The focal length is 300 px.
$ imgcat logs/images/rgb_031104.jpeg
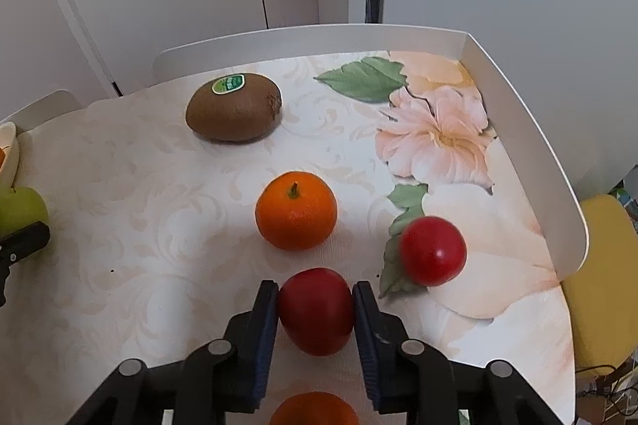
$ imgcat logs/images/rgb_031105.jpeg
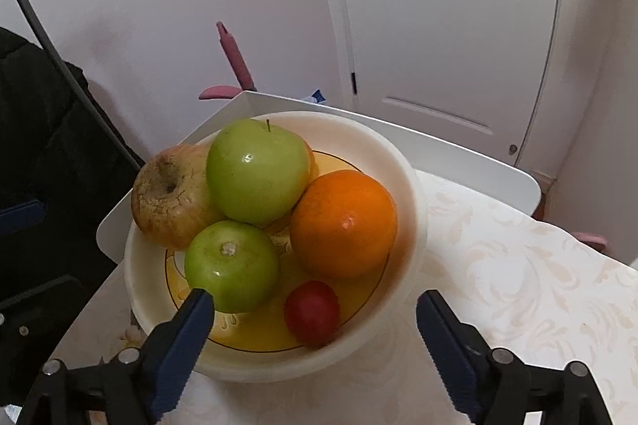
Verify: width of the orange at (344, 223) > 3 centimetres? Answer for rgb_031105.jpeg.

yes

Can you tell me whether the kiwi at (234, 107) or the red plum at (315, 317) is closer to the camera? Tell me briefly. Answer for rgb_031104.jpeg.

the red plum

